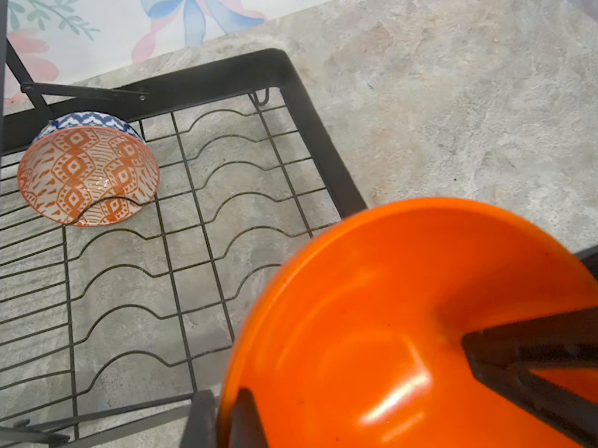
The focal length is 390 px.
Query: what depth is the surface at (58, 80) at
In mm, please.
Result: approximately 437 mm
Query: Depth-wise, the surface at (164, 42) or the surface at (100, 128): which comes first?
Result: the surface at (100, 128)
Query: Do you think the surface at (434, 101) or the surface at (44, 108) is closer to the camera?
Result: the surface at (44, 108)
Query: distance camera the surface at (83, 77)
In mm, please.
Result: approximately 450 mm
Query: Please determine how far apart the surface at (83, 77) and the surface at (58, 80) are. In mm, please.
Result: approximately 31 mm
